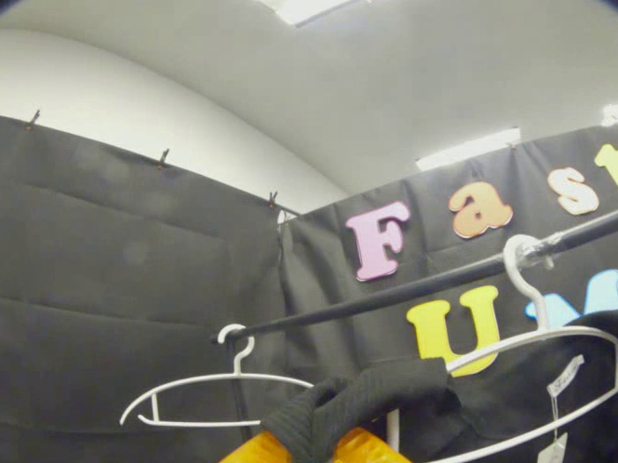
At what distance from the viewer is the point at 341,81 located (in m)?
2.095

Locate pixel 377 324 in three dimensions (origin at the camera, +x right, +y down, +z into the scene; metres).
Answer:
(0.253, 0.381, 1.020)

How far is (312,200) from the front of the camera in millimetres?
2528

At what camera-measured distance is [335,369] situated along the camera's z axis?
98.6 centimetres

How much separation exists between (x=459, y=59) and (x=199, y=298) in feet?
8.236

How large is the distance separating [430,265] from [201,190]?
1045 millimetres

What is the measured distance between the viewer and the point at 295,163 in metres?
2.662

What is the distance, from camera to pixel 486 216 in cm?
100.8

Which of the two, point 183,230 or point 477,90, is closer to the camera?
point 183,230

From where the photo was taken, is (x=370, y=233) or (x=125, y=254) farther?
(x=370, y=233)

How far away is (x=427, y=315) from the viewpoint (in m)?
0.933

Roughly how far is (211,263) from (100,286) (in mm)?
463

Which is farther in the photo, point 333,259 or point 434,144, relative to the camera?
point 434,144

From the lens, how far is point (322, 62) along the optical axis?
192.5 centimetres

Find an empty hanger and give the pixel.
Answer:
(215, 390)

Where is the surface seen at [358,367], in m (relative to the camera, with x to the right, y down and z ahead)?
(0.181, 0.550, 0.951)

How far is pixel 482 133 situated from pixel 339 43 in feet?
5.570

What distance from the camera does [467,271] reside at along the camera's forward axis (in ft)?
0.846

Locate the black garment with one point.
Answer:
[382,390]
